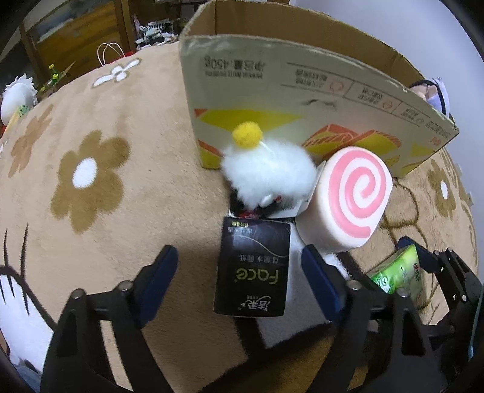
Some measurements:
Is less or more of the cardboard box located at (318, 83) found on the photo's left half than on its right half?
less
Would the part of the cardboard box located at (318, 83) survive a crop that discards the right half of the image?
no
